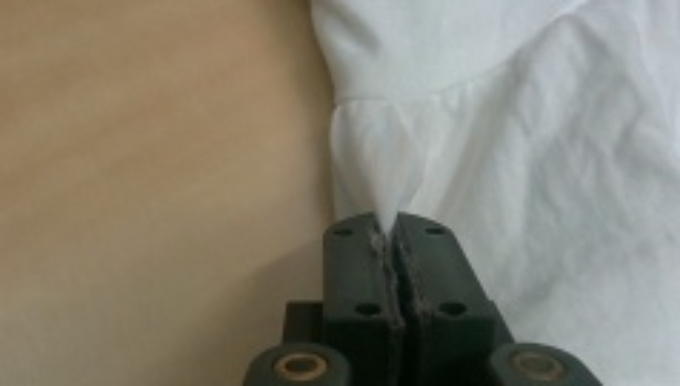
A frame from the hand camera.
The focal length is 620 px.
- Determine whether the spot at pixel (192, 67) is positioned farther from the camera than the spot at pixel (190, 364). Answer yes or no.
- yes
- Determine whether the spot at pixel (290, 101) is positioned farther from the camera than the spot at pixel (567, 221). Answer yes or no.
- yes
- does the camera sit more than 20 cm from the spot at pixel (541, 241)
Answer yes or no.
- no
